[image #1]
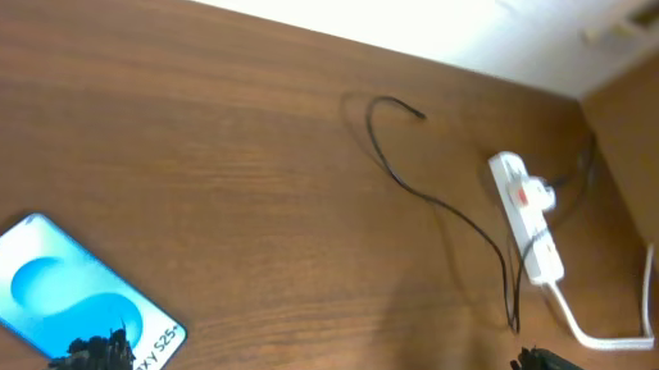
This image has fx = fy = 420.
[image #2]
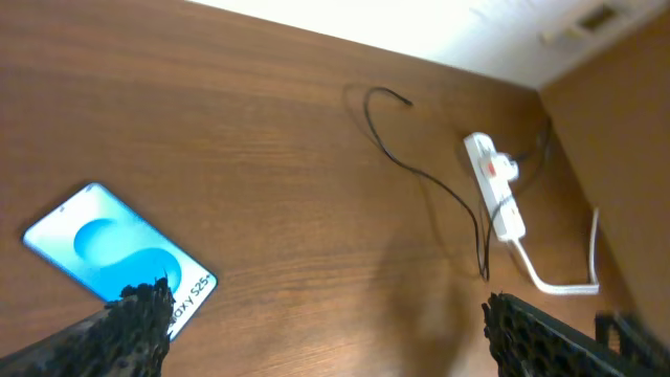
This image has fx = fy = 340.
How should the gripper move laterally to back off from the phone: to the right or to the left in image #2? right
